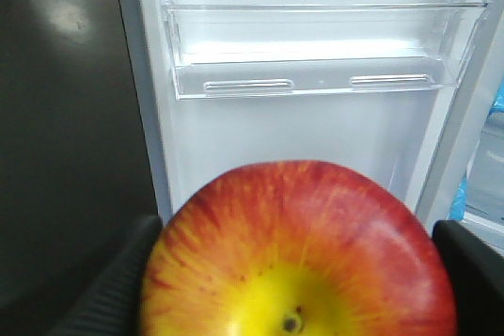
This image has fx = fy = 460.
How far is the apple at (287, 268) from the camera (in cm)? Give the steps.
True span: about 6.1 cm
Edges: (147, 268), (444, 268)
Span in the image = 444 - 147 = 297 px
Depth = focal length * true span / span in the image = 460 * 6.1 / 297 = 9.4 cm
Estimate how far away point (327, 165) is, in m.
0.114
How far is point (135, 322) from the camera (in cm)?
9.0
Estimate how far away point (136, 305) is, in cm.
9.2
